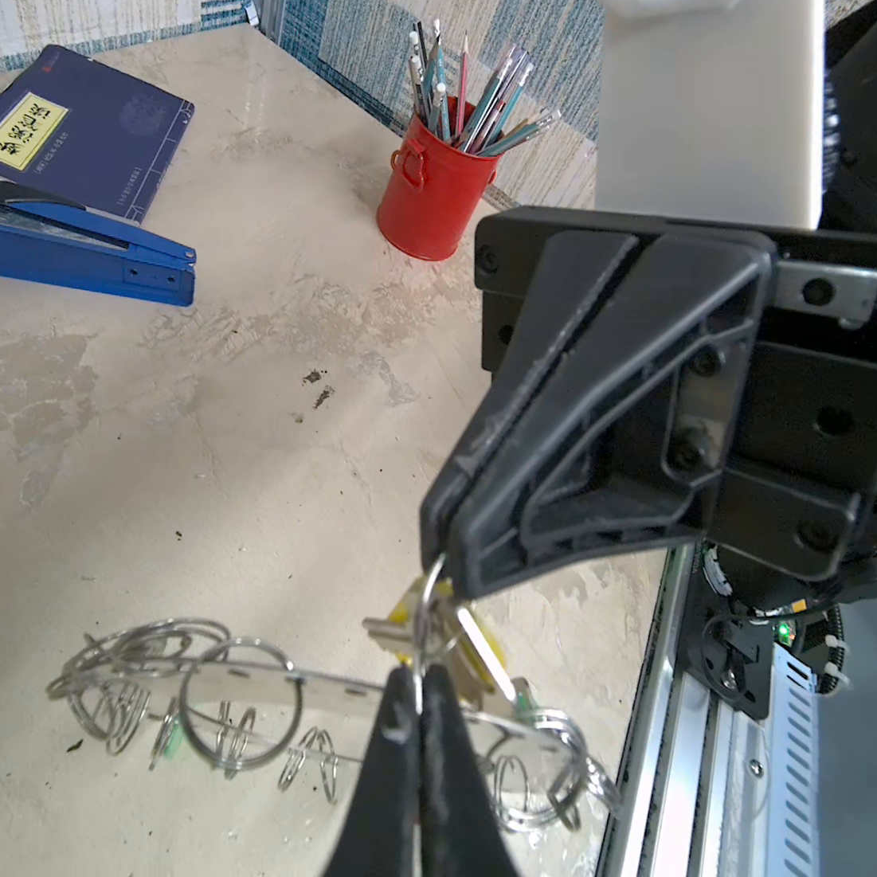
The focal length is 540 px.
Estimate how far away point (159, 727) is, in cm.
26.3
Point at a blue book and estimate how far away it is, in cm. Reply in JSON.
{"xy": [82, 128], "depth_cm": 46.2}
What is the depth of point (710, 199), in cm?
12.2
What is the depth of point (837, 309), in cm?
11.1
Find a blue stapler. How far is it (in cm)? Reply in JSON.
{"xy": [29, 234], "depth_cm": 35.7}
